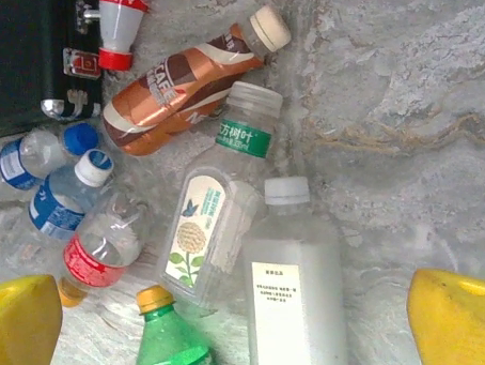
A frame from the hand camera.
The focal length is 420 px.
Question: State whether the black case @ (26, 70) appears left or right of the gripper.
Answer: Left.

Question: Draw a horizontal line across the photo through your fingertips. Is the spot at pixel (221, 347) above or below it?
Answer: Below.

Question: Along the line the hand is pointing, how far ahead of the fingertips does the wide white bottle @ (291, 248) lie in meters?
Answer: 0.13 m.

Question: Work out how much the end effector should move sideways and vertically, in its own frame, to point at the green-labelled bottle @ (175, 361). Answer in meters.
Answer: Left by 0.04 m, down by 0.22 m.

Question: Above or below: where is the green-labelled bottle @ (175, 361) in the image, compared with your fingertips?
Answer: Below.

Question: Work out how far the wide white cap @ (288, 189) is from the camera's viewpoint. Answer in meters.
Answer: 0.28 m.

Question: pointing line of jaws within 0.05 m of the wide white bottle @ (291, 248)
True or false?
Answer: False.

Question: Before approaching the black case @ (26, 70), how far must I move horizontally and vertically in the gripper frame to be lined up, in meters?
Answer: Left by 0.20 m, down by 0.05 m.

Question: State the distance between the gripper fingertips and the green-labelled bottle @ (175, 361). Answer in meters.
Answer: 0.27 m.

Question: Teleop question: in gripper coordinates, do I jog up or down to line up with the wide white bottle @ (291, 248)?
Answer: Down.

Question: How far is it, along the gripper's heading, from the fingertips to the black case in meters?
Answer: 0.33 m.

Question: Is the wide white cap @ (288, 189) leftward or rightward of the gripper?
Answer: Right.

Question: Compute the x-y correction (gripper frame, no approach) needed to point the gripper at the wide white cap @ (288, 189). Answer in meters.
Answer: Right by 0.04 m, down by 0.08 m.

